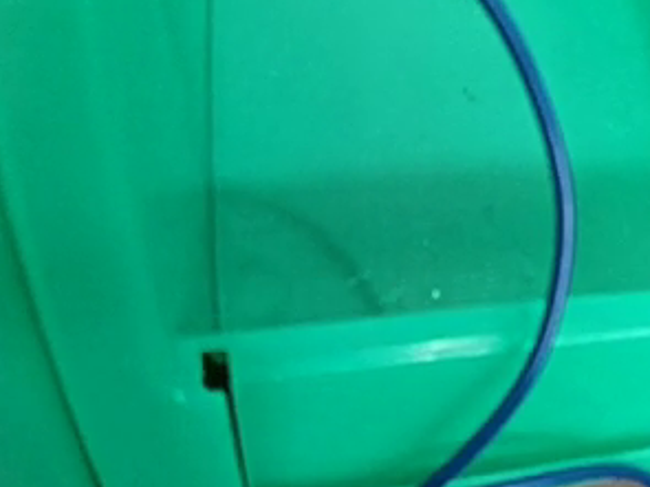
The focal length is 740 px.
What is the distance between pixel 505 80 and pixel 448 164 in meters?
0.021

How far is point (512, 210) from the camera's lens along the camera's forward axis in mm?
124

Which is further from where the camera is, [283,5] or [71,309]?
[283,5]

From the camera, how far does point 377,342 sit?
0.235 feet

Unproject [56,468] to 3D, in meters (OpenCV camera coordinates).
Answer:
(-0.029, 0.023, 0.072)

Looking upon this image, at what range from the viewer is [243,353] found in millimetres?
71

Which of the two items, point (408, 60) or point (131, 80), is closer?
point (131, 80)

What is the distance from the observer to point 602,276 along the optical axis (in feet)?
0.398

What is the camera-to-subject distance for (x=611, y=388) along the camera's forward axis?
0.254ft

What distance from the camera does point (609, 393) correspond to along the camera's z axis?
0.078 metres

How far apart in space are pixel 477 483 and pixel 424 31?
0.086m

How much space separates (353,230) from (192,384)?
6.0 cm

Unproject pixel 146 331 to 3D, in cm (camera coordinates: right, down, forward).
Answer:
(-1.5, 0.7, 6.2)

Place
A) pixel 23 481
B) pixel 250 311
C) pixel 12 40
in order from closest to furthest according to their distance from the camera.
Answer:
1. pixel 12 40
2. pixel 23 481
3. pixel 250 311

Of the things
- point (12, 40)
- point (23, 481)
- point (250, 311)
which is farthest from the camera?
point (250, 311)

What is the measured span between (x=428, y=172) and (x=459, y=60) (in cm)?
2.4

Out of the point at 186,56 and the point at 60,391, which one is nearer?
the point at 60,391

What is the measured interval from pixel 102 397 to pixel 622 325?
0.053 meters

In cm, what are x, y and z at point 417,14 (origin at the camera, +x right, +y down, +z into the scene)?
(1.7, -4.4, 13.6)

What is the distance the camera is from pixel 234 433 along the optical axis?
72mm

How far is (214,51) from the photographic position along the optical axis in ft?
0.432

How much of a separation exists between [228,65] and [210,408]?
7.9 centimetres

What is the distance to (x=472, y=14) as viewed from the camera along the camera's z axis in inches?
5.37
